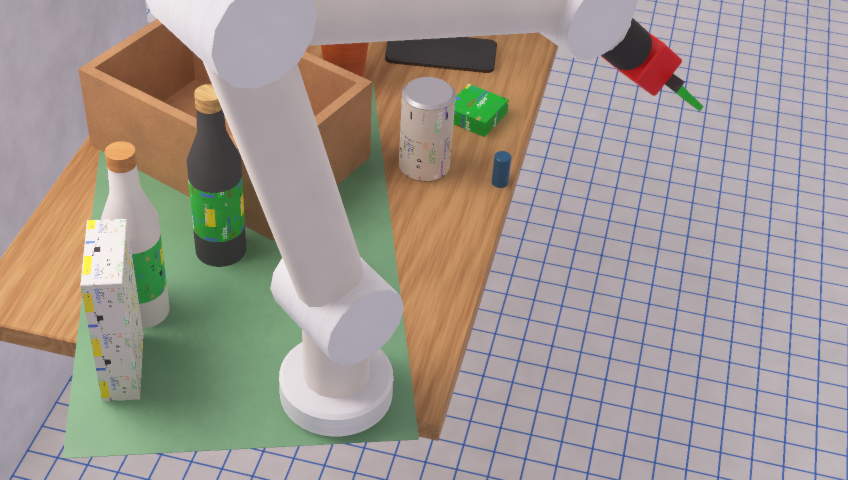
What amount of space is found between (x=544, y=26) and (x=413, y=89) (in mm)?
394

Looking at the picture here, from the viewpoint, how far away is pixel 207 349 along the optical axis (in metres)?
1.420

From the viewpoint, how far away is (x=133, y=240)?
4.419 feet

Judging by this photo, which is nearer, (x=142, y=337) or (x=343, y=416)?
(x=343, y=416)

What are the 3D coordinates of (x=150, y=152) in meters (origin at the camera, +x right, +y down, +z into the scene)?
(-0.338, -0.108, 1.596)

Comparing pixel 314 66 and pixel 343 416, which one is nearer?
pixel 343 416

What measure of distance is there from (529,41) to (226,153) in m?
0.631

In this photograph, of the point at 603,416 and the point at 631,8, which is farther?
the point at 603,416

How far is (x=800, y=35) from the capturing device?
3.395 m

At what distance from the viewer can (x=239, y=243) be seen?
1.508 m

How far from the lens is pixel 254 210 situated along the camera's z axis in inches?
60.56

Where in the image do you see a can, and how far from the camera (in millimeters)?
(426, 128), 1583 millimeters

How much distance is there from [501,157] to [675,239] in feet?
4.124

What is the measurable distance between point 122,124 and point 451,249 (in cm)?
43.6

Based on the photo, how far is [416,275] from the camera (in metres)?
1.522

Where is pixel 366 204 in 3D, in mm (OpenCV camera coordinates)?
(-72, -44, 1608)

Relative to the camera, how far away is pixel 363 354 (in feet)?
4.195

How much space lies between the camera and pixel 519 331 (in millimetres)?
2568
